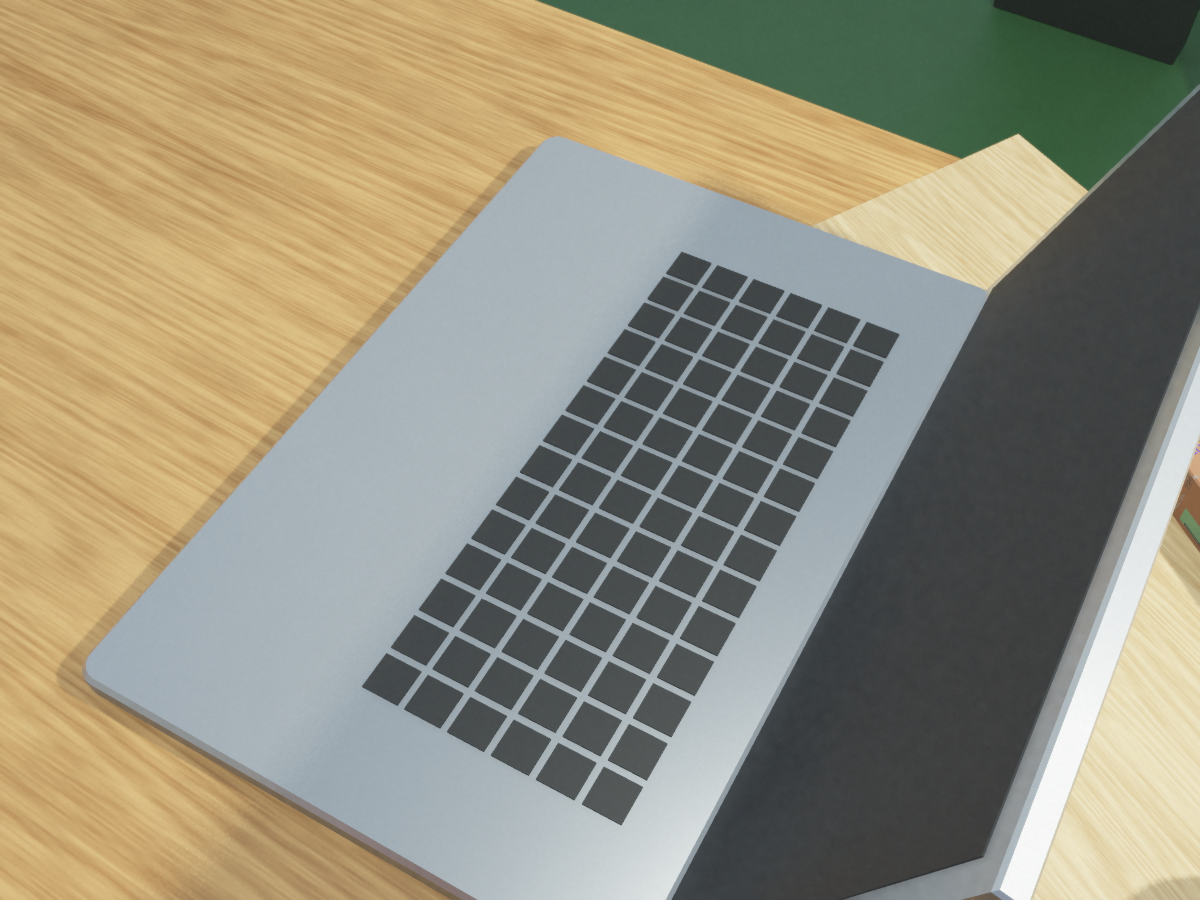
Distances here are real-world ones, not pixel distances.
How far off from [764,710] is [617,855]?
77 mm

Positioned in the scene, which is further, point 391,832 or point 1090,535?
point 391,832

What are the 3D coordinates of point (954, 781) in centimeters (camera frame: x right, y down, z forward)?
(7.8, 7.3, 29.0)

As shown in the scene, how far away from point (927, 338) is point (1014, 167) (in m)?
0.146

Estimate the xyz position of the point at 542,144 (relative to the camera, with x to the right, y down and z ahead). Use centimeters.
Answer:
(-3.0, -15.8, 68.4)

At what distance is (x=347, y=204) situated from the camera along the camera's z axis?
26.76 inches

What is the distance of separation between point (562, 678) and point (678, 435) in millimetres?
125

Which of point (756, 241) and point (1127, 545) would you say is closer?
point (1127, 545)

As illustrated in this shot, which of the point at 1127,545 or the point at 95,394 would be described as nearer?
the point at 1127,545

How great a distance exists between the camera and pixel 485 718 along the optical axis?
48.9 centimetres

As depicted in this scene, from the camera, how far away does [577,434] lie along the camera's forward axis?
56.8 cm

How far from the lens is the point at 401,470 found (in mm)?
559

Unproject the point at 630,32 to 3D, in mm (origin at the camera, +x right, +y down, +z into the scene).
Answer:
(50, -686, 2176)

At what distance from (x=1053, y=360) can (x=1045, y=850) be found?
0.728ft

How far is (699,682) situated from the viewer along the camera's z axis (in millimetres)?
496

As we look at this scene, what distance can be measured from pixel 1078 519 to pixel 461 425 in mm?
308

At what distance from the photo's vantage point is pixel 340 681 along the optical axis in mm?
499

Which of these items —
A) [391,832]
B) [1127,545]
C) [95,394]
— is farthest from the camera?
[95,394]

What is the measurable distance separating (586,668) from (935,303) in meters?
0.247

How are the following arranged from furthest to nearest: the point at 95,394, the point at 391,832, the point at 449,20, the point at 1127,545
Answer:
the point at 449,20, the point at 95,394, the point at 391,832, the point at 1127,545

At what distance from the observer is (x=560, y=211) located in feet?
2.145

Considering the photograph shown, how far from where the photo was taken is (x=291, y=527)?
542mm

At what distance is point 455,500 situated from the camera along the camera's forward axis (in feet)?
1.802
